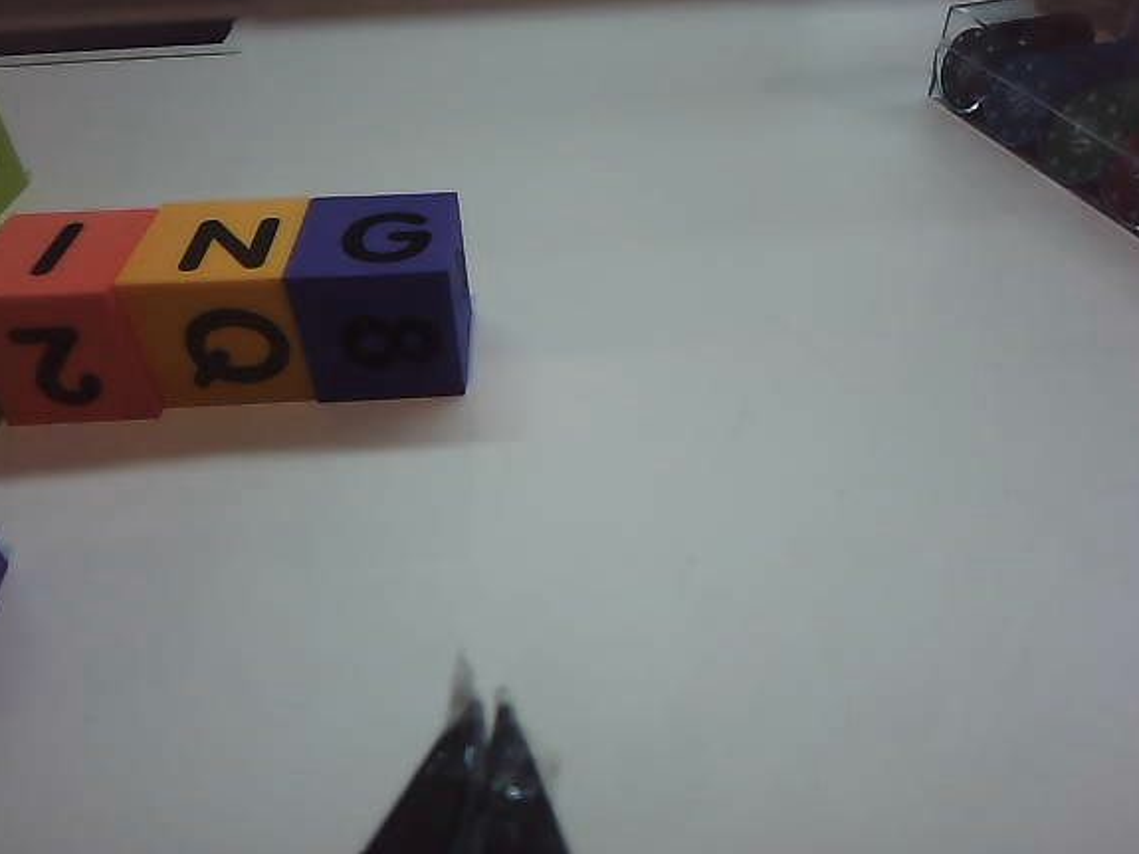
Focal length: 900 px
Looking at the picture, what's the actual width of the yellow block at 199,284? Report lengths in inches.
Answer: 1.9
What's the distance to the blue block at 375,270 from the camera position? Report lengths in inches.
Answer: 11.0
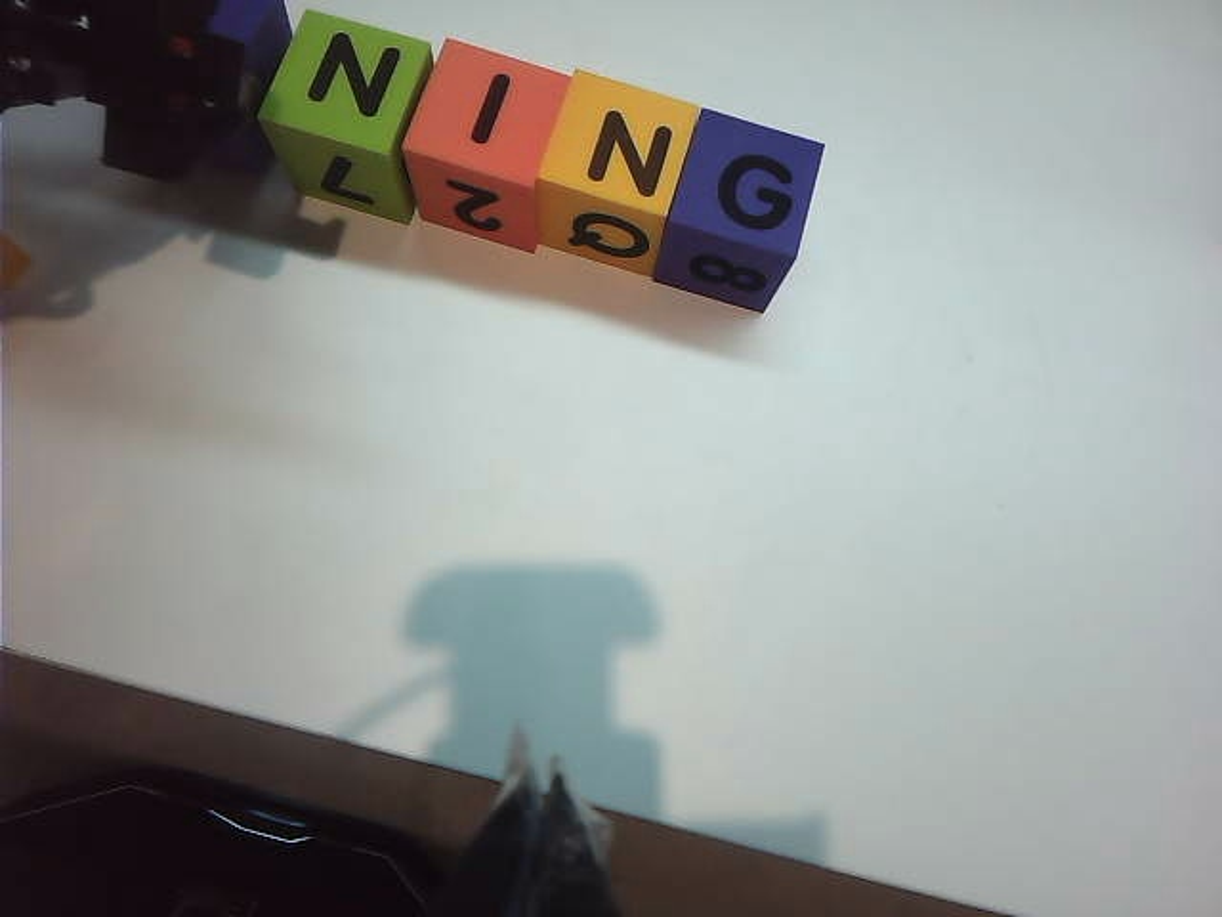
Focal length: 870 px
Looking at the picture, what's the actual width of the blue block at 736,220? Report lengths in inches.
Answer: 1.9
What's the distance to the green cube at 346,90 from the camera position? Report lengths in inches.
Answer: 12.9
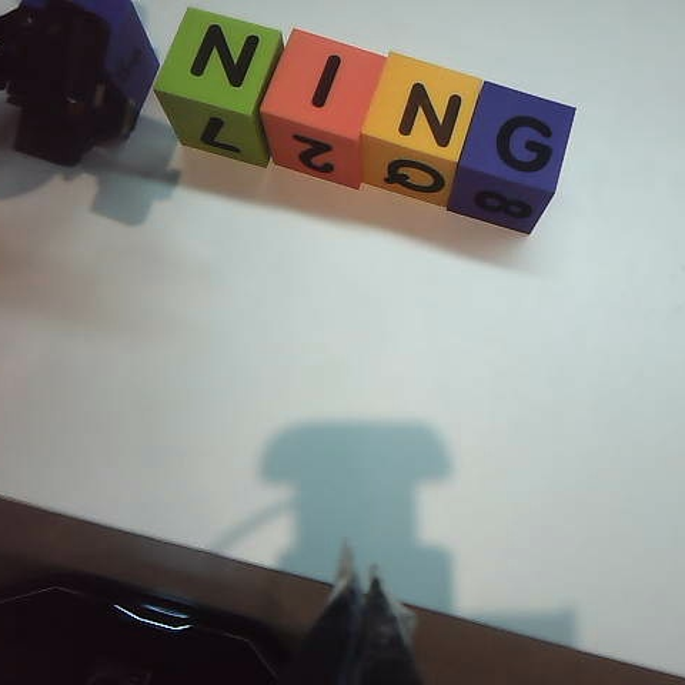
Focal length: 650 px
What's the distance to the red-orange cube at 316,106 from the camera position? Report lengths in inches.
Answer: 12.9
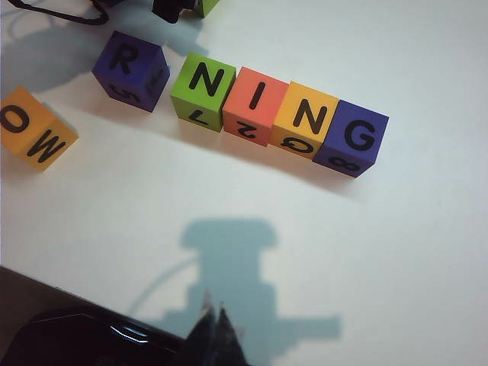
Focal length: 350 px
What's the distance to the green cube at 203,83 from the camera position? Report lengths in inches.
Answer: 13.3
